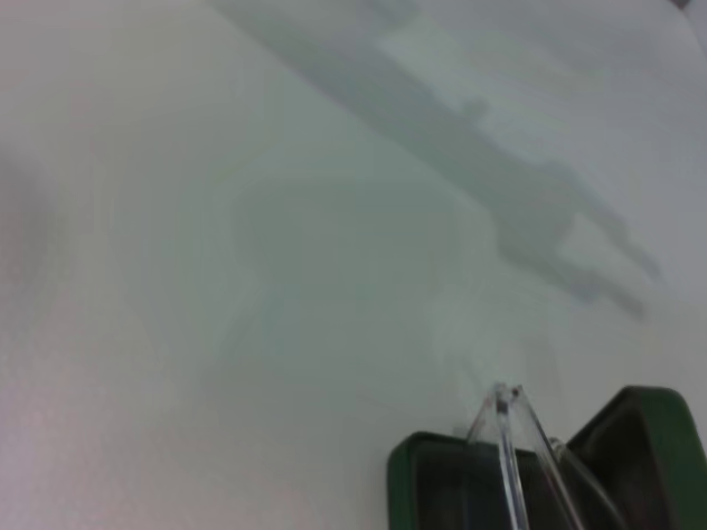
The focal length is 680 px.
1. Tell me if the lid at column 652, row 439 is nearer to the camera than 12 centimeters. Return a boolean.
False
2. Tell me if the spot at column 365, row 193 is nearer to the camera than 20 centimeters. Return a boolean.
False
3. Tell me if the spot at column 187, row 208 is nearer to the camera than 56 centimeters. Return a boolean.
True
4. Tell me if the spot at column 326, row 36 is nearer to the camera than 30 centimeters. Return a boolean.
False
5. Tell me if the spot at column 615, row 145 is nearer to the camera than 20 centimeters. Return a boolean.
False
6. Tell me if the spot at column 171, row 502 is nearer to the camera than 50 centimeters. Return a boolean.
True
